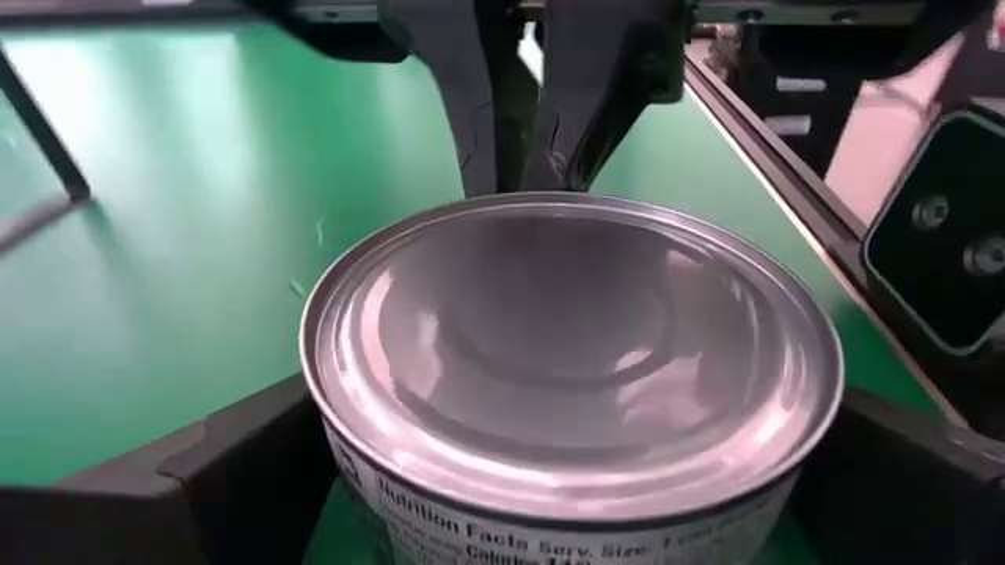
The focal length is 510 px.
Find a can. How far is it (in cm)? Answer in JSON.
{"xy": [573, 368], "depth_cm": 7.3}
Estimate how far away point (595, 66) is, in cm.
10.2
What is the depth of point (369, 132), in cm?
26.3
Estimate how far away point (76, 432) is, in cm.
11.8
